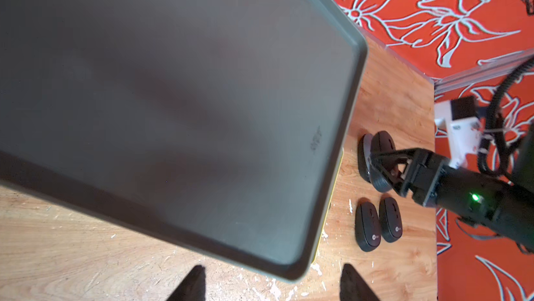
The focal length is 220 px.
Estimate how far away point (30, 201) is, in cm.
22.9
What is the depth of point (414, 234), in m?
0.595
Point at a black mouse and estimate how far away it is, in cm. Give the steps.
Location: (367, 219)
Opposite edges: (355, 226), (380, 226)
Apparent size = 380 - 355 = 25 px
Actual size ≈ 5.6 cm
Depth = focal length × actual size / apparent size = 220 × 5.6 / 25 = 49.3 cm
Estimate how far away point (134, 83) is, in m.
0.108
